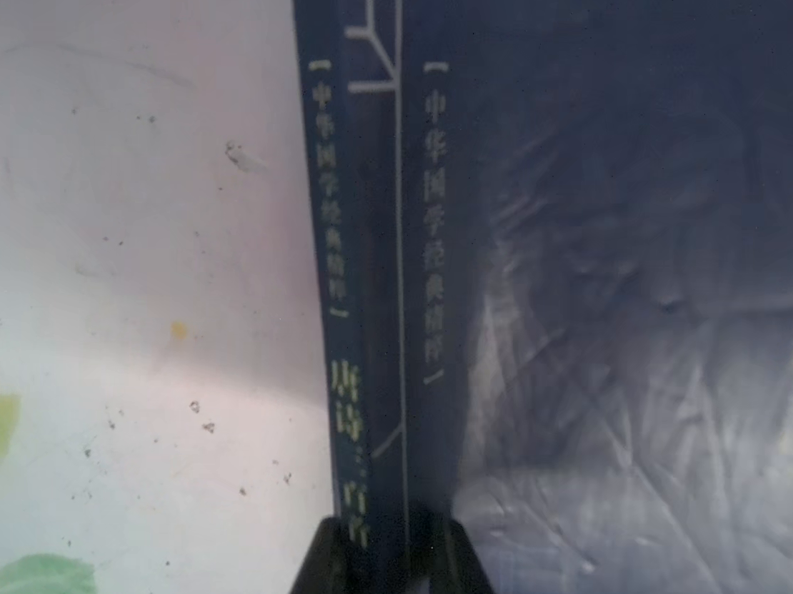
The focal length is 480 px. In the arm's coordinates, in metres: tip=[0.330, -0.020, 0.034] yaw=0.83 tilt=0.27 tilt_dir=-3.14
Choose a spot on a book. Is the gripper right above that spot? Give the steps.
Book: pixel (639, 150)
Going straight down, the gripper lands at: (383, 523)
Offset right in the picture ~ 0.041 m
Offset up in the picture ~ 0.068 m
Picture right, in the arm's axes = (cos(yaw), sin(yaw)) = (cos(0.83), sin(0.83)) = (0.675, 0.738)
Picture up, in the arm's axes = (-sin(yaw), cos(yaw)) = (-0.738, 0.675)
Move = offset right * picture right + offset up * picture up = 0.041 * (0.675, 0.738) + 0.068 * (-0.738, 0.675) = (-0.023, 0.076) m
Target = tip + move = (0.330, -0.020) + (-0.023, 0.076) = (0.307, 0.056) m
Length of the move = sqrt((-0.023)**2 + 0.076**2) = 0.079 m
Lined up (within 0.02 m)? 0.079 >= 0.02, so no
